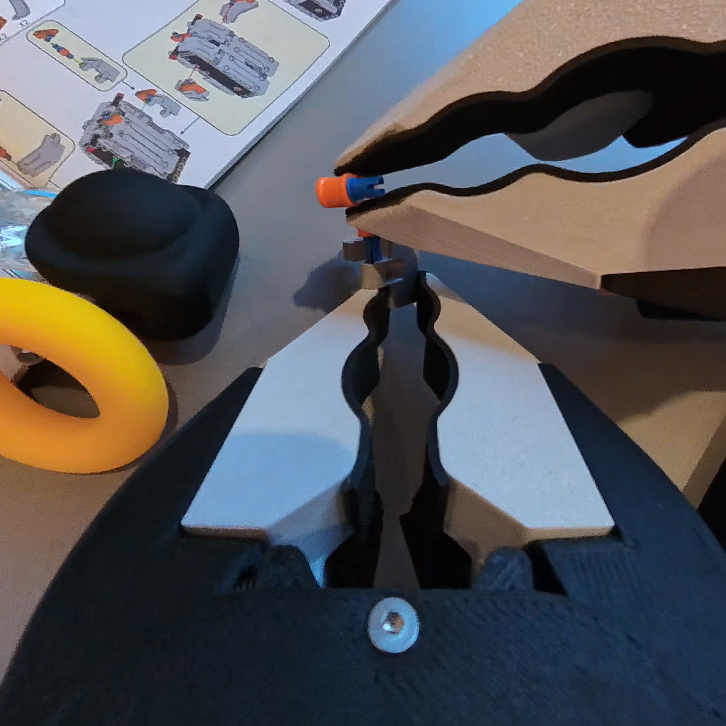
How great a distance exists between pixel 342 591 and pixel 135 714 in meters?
0.023

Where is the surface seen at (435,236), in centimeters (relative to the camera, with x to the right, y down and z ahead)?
(1.7, -3.0, 9.7)

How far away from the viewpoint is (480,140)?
0.172 metres

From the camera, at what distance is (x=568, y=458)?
0.240ft

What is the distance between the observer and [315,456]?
78mm

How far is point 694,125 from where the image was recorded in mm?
91

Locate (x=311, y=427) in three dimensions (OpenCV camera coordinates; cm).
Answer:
(-0.9, 1.1, 8.3)

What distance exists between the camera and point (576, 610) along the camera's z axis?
0.171 feet

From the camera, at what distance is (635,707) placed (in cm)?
4.5

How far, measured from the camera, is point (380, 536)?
15.5 cm

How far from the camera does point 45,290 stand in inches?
4.75

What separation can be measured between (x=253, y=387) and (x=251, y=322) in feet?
0.259

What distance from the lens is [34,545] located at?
161 millimetres

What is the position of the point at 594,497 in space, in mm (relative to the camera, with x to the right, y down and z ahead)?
(36, 21, 67)

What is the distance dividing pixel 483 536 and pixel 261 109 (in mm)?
179
